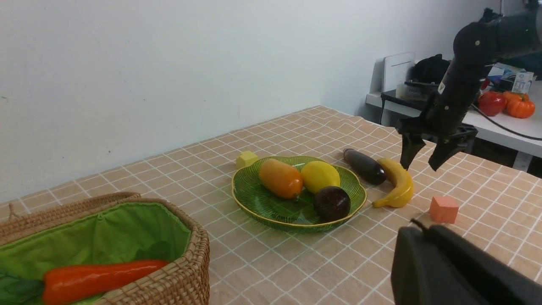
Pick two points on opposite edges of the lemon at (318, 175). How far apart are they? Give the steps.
Actual span ≈ 6.5 cm
Opposite edges: (303, 180), (336, 170)
Apparent span = sqrt((336 - 303)^2 + (180 - 170)^2) = 34 px
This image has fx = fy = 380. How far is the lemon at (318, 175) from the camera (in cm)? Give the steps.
Distance from the camera = focal length * actual span / apparent span = 380 * 6.5 / 34 = 72.6 cm
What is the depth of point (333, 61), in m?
1.214
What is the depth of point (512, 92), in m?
1.343
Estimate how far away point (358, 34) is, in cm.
124.1
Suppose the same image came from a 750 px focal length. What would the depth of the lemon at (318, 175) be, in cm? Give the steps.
Distance from the camera = focal length * actual span / apparent span = 750 * 6.5 / 34 = 143.4 cm
